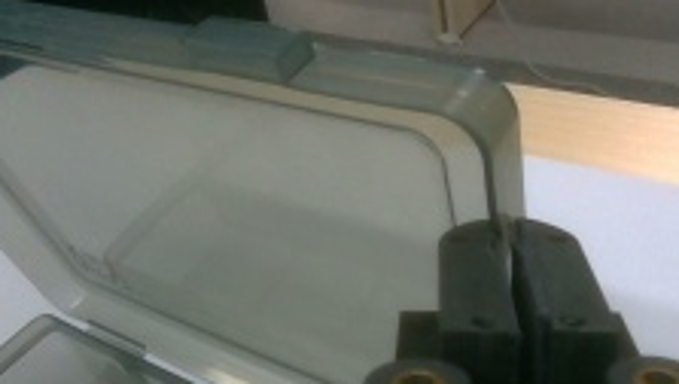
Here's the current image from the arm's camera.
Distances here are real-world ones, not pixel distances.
**Question:** How much distance lies between point (214, 114) and point (263, 169), point to point?
**Answer:** I get 1.8 cm.

**Question:** How far off is point (214, 114) from whoever took this picture?
**Answer:** Approximately 15.5 cm.

**Question:** 20 cm — is point (595, 147) closer than that to the camera? Write 1 for yes and 0 for no.
**Answer:** 0

**Question:** Point (263, 169) is how far from the camera?
**Answer:** Maybe 16.4 cm.

**Question:** the depth at point (351, 4)?
**Answer:** I'd say 214.2 cm.

**Question:** Does point (19, 309) appear closer to the camera than point (229, 65) in this picture? Write 1 for yes and 0 for no.
**Answer:** 0

**Question:** how far is point (595, 147) from point (351, 4) in real life
**Answer:** About 186.0 cm, straight-line.

